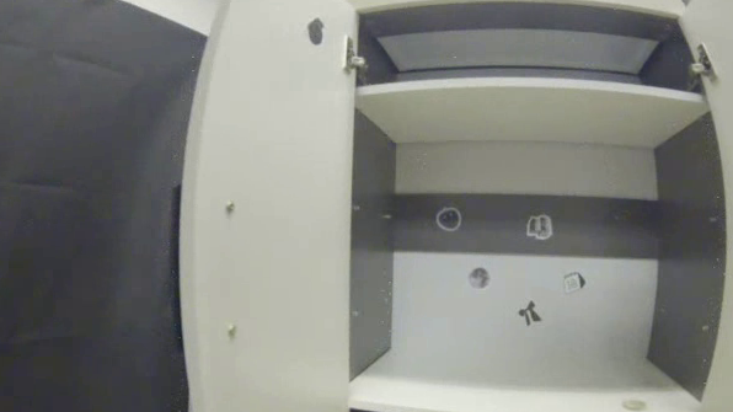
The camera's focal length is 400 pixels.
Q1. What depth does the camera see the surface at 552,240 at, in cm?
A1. 66.2 cm

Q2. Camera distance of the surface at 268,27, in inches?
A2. 13.4 in

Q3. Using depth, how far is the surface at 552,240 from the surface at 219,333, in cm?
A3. 60.4 cm

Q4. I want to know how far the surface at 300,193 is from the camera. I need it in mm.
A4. 390 mm

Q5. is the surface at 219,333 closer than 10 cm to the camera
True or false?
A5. false

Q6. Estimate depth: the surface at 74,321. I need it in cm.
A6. 70.9 cm

